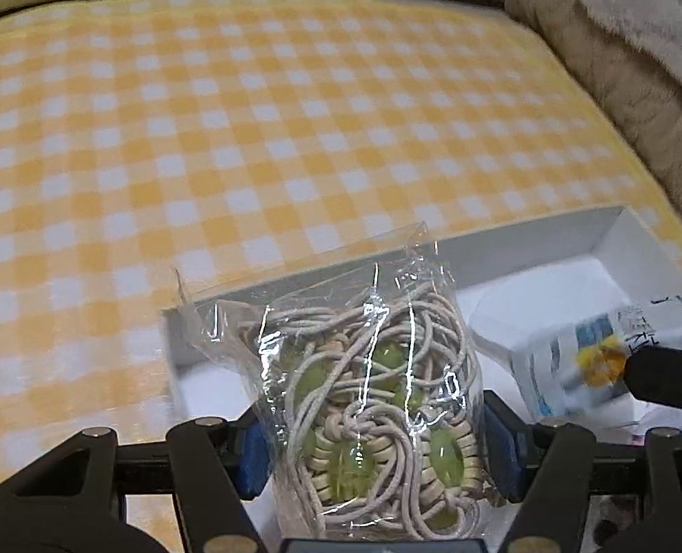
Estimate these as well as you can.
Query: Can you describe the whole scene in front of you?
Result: A white box sits on a yellow-and-white checkered cloth. A clear plastic bag of pale cord and green beads is between my gripper's jaws, and a printed packet lies in the box on the right. Some brown and beige fabric is visible at the upper right.
Query: Tell me how far into the scene the surface at (100,69) sits, measured from the camera.
Result: Approximately 351 mm.
Query: The surface at (252,47) — depth?
Result: Its depth is about 406 mm.
Query: How far away does the white box seen at (535,246) sit from the point where this was shot?
Result: I'd say 316 mm.
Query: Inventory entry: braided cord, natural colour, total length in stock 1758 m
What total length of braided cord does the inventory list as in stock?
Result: 1758 m
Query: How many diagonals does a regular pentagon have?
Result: Five
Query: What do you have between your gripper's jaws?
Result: A clear bag of cord and green beads
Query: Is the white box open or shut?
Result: Open
Query: What's the depth of the surface at (671,392) in this frame?
Result: The depth is 169 mm.
